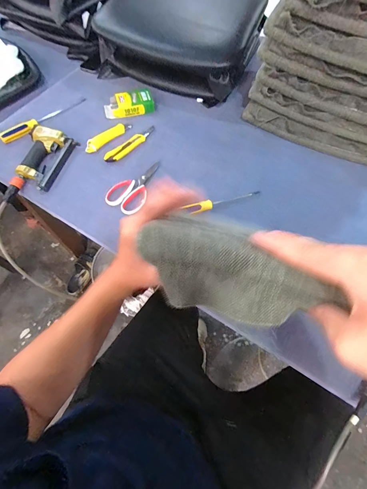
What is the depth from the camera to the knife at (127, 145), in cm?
77.4
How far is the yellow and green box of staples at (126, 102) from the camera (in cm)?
84.2
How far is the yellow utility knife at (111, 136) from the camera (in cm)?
78.3
